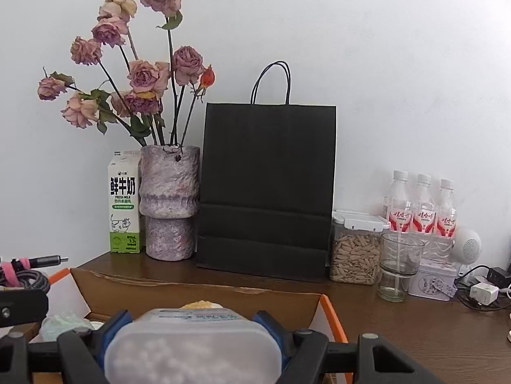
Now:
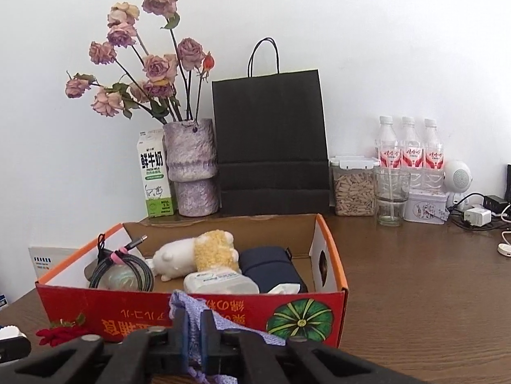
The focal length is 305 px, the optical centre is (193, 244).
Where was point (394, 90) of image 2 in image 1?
[412, 142]
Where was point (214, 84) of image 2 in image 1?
[209, 106]
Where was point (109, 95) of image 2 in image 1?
[84, 101]
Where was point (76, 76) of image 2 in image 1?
[53, 75]
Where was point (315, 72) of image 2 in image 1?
[332, 108]
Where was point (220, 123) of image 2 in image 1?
[209, 154]
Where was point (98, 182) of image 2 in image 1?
[62, 200]
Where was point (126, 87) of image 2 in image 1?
[107, 96]
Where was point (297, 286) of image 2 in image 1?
out of view
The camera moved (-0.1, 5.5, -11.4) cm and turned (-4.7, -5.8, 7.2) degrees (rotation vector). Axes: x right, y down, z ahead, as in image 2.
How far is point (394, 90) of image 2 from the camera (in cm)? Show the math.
In image 1: (412, 142)
Lens distortion: too large to triangulate
Depth ≈ 54.8 cm
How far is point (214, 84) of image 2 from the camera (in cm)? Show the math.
In image 1: (209, 106)
Lens distortion: too large to triangulate
Depth ≈ 63.5 cm
